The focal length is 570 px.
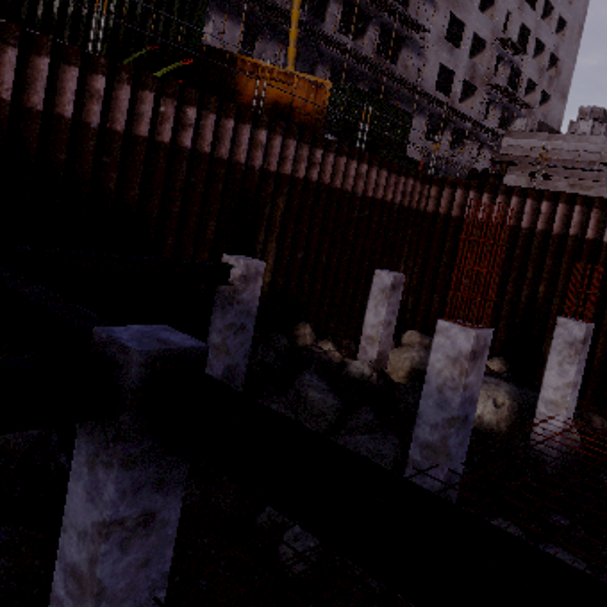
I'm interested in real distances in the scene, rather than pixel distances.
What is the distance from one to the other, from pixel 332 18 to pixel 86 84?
28.6 m

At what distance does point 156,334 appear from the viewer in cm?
455

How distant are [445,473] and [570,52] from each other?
67.1 metres

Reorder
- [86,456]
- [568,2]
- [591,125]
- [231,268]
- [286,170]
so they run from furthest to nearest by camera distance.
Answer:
1. [568,2]
2. [591,125]
3. [286,170]
4. [231,268]
5. [86,456]

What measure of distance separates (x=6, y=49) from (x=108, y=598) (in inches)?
351

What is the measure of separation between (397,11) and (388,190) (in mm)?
25555

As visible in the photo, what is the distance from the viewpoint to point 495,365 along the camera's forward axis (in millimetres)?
16087

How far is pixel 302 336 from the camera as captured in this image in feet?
52.8

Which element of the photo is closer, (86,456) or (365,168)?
(86,456)

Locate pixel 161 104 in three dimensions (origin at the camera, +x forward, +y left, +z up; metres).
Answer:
(11.87, 2.85, 4.12)

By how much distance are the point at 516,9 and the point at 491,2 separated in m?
3.54

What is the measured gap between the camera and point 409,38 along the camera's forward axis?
1596 inches

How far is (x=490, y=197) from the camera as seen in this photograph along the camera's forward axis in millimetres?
17708

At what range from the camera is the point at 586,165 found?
720 inches

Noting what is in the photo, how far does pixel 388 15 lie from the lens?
38045mm

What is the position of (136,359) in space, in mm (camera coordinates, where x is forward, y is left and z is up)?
(4081, 1113, -366)

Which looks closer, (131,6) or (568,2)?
(131,6)

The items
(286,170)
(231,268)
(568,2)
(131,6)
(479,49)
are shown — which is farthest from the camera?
(568,2)

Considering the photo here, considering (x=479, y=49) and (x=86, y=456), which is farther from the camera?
(x=479, y=49)

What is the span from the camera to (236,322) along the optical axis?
11.3 metres

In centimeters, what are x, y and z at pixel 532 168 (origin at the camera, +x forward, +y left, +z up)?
(1979, -841, 496)

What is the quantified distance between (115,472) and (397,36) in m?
43.4

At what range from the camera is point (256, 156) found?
542 inches
